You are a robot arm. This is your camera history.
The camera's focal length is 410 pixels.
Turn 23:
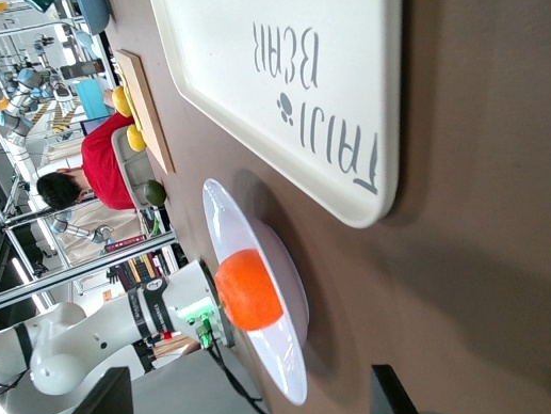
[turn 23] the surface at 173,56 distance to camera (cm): 45.6
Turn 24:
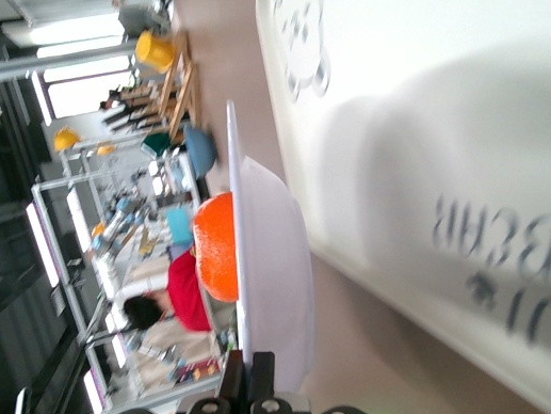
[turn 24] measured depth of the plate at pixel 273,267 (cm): 17.7
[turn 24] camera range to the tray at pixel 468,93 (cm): 19.3
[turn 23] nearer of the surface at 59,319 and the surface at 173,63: surface at 173,63
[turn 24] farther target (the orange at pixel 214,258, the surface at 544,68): orange at pixel 214,258
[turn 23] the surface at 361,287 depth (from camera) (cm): 24.5
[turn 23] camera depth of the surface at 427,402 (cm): 21.7
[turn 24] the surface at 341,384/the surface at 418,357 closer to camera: surface at 418,357
